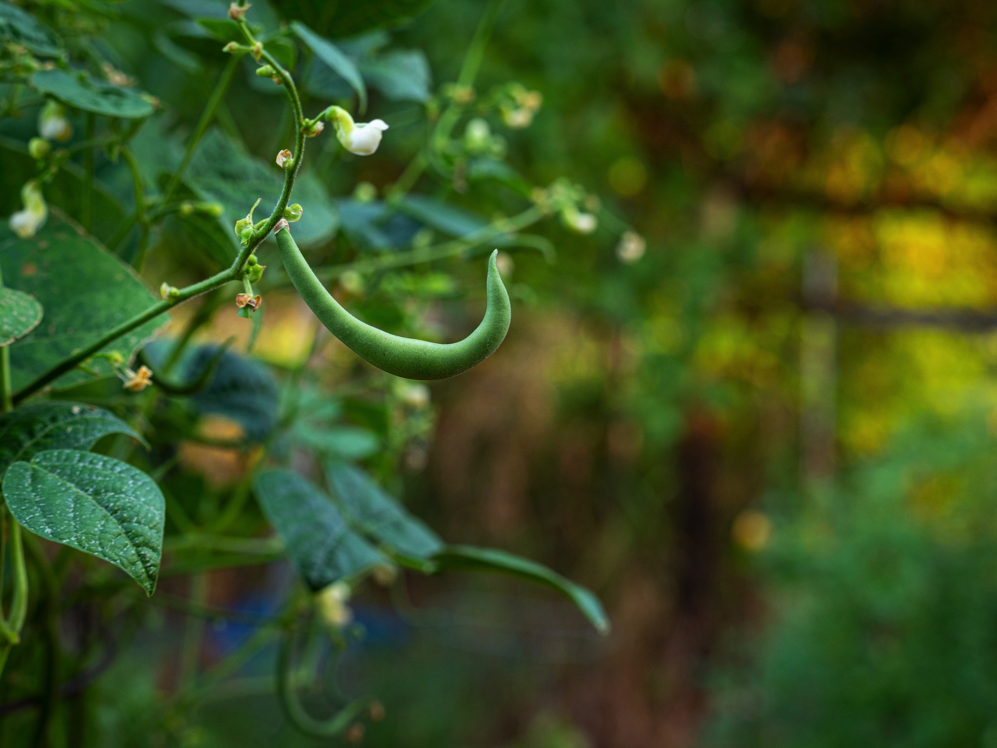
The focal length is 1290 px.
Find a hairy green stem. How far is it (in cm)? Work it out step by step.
Pixel: (213, 279)
Opposite edges: (16, 402), (303, 115)
Size in pixels = sqrt((303 - 16)**2 + (402 - 115)**2) = 406 px
Physical size ~ 12.4 cm
Depth = focal length * physical size / size in pixels = 1290 * 12.4 / 406 = 39.4 cm
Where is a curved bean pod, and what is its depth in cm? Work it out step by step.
Pixel: (397, 346)
Opposite edges: (291, 280), (494, 350)
Size in pixels = sqrt((494 - 291)**2 + (350 - 280)**2) = 215 px
Physical size ~ 6.2 cm
Depth = focal length * physical size / size in pixels = 1290 * 6.2 / 215 = 37.2 cm
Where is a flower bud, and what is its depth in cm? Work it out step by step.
Pixel: (356, 132)
Opposite edges: (322, 113), (379, 145)
Size in pixels = sqrt((379 - 322)**2 + (145 - 113)**2) = 65 px
Physical size ~ 2.1 cm
Depth = focal length * physical size / size in pixels = 1290 * 2.1 / 65 = 41.7 cm
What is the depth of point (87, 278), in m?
0.512
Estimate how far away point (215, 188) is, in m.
0.547
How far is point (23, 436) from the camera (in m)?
0.447
